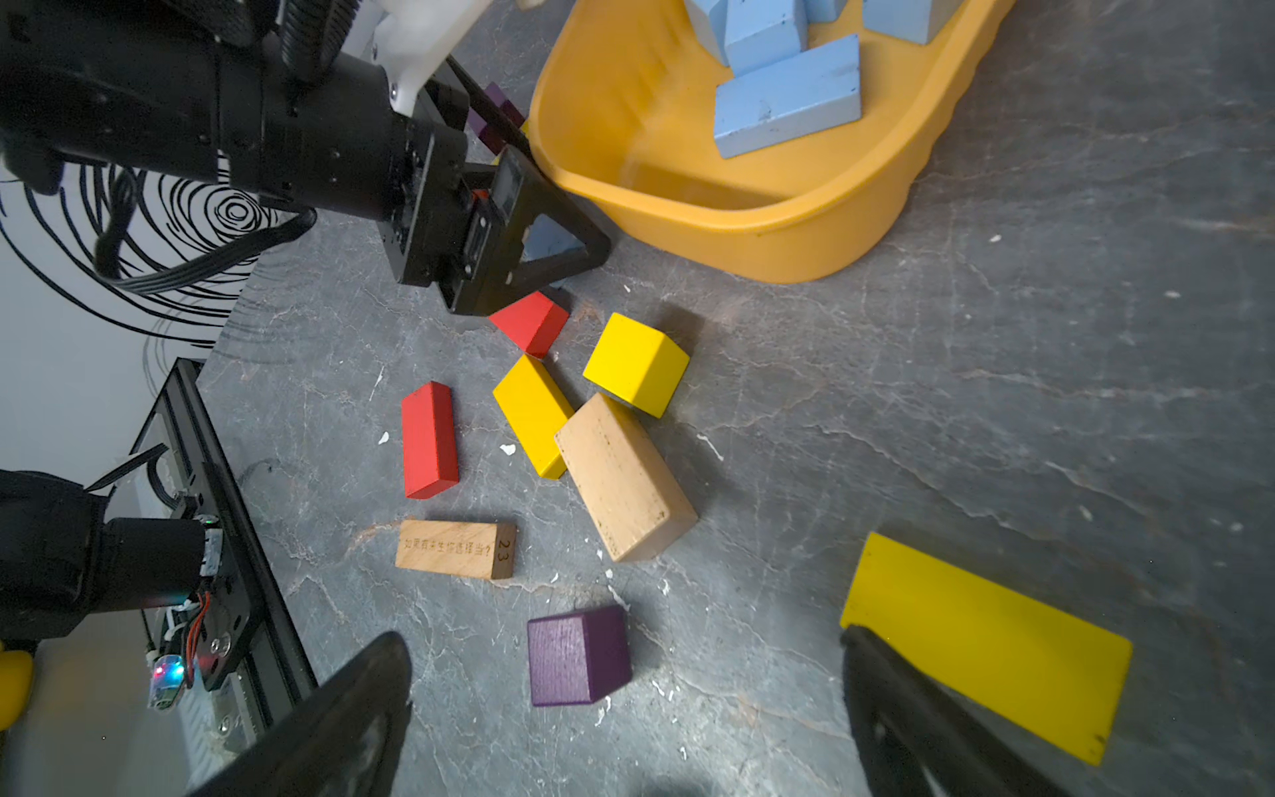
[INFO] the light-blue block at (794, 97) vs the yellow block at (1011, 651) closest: The yellow block
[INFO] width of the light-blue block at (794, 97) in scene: 1.3 inches
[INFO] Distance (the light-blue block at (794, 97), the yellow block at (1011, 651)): 7.8 inches
